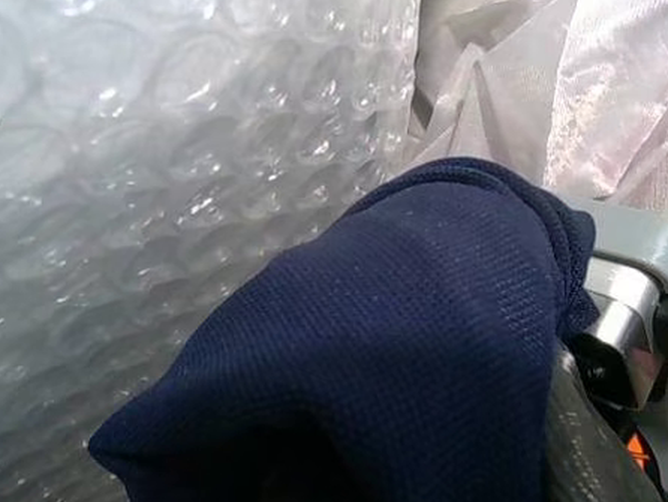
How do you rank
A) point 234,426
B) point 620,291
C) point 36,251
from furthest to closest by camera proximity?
point 620,291
point 36,251
point 234,426

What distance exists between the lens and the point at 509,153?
35.3 cm

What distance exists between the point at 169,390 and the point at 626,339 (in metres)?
0.087

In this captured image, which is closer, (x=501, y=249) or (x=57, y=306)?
(x=501, y=249)

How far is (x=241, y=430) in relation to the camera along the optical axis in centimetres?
6.3

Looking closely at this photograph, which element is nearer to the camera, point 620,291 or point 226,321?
point 226,321

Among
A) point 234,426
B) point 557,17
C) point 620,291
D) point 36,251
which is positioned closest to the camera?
point 234,426

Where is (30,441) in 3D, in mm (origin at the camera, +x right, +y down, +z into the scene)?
(-54, 34, 114)

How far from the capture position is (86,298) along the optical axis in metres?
0.098

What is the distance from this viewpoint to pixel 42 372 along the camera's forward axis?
0.336 ft

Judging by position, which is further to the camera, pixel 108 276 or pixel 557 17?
pixel 557 17

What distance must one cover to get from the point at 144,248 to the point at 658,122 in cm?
34.8

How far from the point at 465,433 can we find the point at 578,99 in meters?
0.322

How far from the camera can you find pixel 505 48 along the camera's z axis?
36.7 centimetres

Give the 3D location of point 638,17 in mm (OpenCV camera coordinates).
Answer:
(170, -130, 325)

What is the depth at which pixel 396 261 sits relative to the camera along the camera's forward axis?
0.210 ft

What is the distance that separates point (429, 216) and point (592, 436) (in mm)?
30

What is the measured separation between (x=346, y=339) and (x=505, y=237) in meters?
0.023

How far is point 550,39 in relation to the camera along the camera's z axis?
1.098 ft

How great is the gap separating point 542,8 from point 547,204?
1.019ft

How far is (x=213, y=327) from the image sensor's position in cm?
7.1

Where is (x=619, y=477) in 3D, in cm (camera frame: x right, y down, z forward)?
(2.9, 2.3, 5.9)

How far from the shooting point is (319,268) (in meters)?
0.067
